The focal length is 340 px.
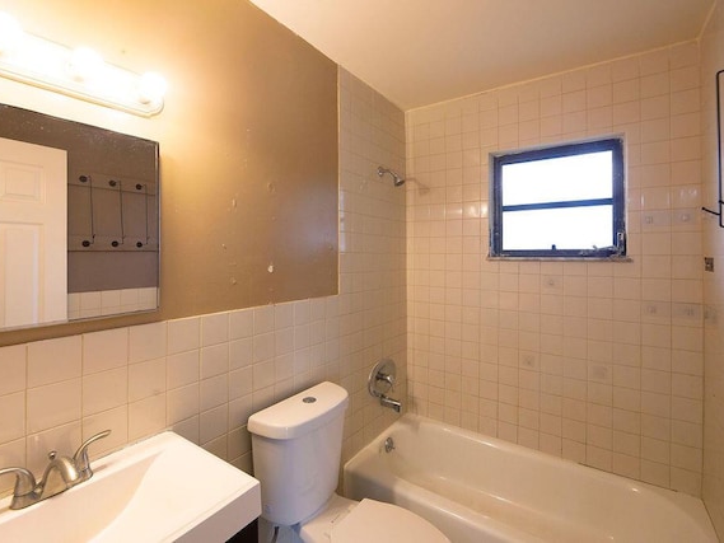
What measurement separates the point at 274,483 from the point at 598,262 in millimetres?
1899

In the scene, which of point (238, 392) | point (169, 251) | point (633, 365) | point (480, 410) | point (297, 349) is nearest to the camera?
point (169, 251)

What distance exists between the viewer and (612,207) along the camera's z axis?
6.18ft

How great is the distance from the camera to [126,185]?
0.96 m

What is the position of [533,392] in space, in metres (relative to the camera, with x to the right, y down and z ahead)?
(1.01, 0.71, 2.05)

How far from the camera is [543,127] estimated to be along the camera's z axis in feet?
6.54

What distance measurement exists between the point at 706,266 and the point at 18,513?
2534 millimetres

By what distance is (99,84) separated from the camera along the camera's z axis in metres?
0.90

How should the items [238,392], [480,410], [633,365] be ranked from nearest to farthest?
1. [238,392]
2. [633,365]
3. [480,410]

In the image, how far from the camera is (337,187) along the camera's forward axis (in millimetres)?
1795

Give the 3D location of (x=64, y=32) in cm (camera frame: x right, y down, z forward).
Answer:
(-78, -62, 86)

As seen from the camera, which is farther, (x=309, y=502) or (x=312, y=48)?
(x=312, y=48)

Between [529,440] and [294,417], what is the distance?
5.05 ft

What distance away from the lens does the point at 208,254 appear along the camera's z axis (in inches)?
47.0

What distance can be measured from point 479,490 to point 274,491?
1.38m

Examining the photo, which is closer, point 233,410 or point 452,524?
point 233,410

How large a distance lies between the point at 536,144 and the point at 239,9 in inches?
65.5

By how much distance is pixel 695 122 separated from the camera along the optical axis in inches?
65.8

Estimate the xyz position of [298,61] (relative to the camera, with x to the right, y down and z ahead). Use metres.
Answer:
(-0.30, -0.97, 1.56)

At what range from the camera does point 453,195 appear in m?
2.26

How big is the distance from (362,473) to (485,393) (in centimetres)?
91

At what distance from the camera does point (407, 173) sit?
7.94ft
